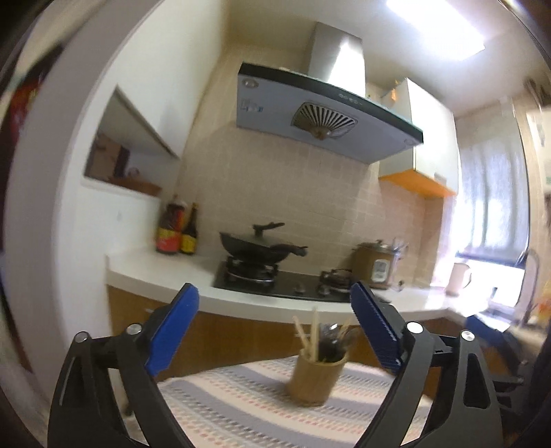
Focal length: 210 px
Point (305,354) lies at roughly 0.347 m from the camera.
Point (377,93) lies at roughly 1.295 m from the camera.
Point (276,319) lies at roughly 0.597 m from the camera.
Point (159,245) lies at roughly 0.908 m from the camera.
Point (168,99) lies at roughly 0.678 m from the camera.
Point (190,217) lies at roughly 1.051 m from the camera.
